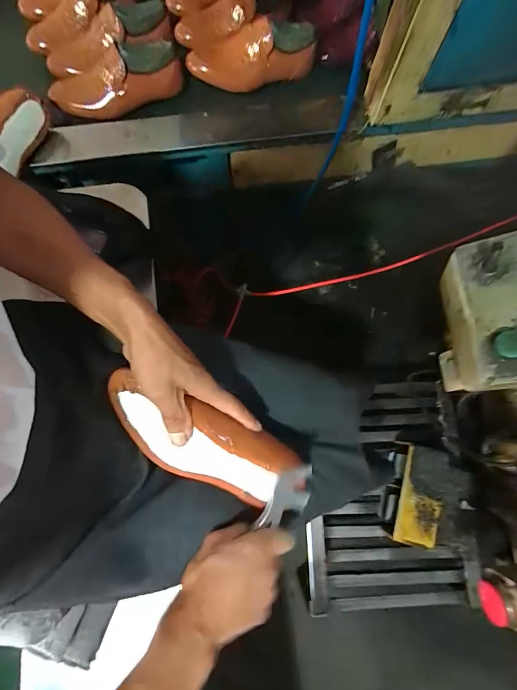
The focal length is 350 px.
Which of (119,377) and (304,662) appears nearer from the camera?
(119,377)

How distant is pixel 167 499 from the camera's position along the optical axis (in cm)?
39.6

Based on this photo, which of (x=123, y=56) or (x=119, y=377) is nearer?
(x=119, y=377)

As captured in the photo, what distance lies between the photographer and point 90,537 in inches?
13.50

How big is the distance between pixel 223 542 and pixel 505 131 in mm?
981

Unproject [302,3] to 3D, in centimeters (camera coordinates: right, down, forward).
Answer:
(8.8, -69.0, 69.7)

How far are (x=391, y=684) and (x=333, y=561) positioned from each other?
531mm

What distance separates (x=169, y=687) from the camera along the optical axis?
275 mm

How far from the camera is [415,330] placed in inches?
51.85

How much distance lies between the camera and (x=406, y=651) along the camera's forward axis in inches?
43.92

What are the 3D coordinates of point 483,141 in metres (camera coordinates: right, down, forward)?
(0.508, -0.460, 0.782)

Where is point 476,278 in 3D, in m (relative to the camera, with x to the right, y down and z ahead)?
(0.350, -0.107, 0.556)

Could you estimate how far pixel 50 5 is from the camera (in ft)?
2.364

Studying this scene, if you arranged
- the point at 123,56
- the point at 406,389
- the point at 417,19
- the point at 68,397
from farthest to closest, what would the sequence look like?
the point at 406,389 > the point at 123,56 > the point at 417,19 > the point at 68,397

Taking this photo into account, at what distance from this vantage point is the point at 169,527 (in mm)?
390

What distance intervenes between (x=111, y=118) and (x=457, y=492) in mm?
1131

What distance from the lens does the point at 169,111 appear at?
0.688m

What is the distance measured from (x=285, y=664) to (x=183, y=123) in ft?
4.665

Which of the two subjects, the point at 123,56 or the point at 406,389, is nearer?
the point at 123,56

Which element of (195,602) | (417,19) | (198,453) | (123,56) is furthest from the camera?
(123,56)

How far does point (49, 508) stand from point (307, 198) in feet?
2.607

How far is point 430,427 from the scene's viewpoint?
1.006 m

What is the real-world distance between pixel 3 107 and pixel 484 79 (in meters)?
0.874
